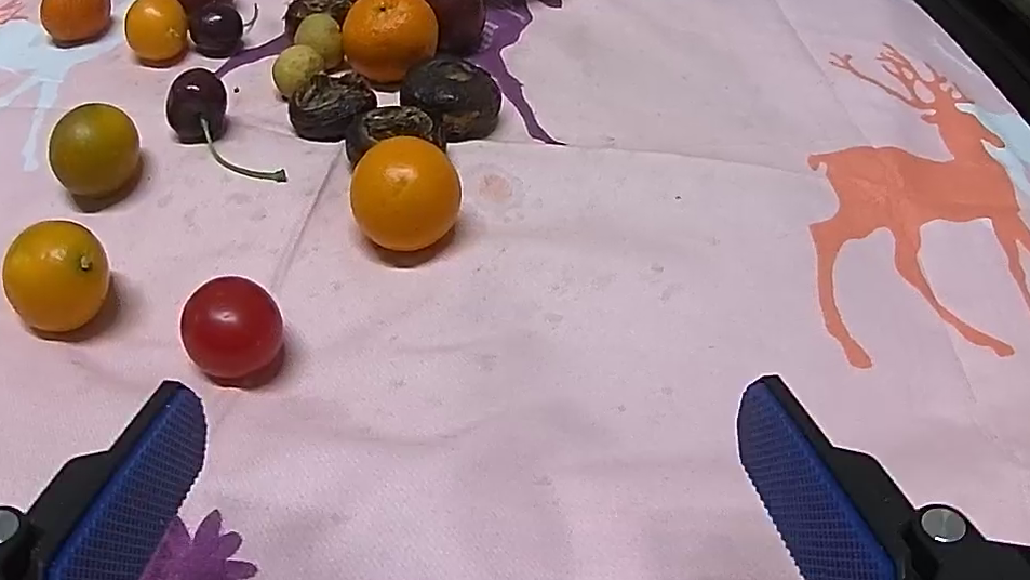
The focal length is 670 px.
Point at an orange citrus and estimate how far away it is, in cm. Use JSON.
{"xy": [406, 196], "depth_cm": 20.9}
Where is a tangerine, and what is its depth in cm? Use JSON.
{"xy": [155, 25], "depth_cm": 30.5}
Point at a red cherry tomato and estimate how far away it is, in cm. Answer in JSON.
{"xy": [232, 328], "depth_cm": 17.0}
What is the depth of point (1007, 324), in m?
0.205
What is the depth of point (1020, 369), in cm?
18.8
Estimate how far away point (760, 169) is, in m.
0.270
